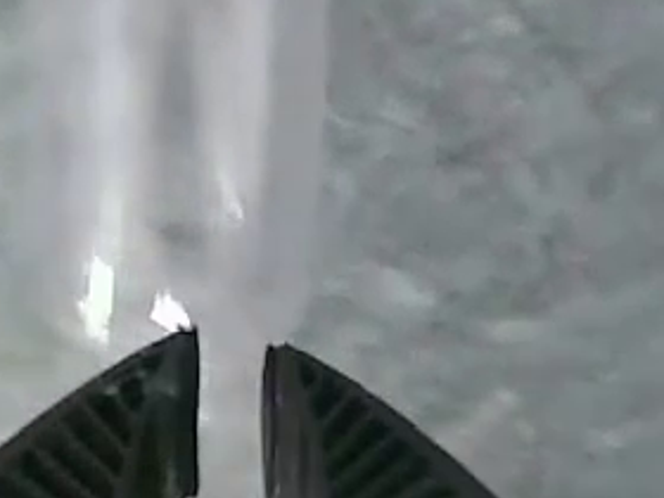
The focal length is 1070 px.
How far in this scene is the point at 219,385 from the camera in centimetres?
19.9

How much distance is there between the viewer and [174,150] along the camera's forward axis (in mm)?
185

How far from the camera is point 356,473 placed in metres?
0.111

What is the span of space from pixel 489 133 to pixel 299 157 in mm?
32

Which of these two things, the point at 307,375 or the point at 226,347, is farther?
the point at 226,347

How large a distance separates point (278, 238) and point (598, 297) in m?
0.056

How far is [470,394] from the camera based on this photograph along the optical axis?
0.193 m

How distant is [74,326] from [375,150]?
6.6cm

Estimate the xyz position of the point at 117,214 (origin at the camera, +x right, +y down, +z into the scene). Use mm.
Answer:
(-38, -6, 190)

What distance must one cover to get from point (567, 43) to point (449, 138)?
0.024m

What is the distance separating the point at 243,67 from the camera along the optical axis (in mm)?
179

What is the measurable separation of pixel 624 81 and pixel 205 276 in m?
0.079

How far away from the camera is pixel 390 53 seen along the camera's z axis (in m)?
0.176

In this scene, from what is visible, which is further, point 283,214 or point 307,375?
point 283,214

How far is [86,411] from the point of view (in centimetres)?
11.7

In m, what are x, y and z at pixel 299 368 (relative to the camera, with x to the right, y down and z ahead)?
(-0.004, 0.014, 0.130)

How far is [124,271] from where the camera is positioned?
19.3cm

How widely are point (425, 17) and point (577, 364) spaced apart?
0.066 m

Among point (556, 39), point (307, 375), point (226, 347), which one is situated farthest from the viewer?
point (226, 347)

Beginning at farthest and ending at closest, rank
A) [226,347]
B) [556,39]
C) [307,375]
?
[226,347] → [556,39] → [307,375]

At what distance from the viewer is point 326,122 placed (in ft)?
0.592

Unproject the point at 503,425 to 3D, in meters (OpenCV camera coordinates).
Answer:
(0.031, 0.032, 0.194)
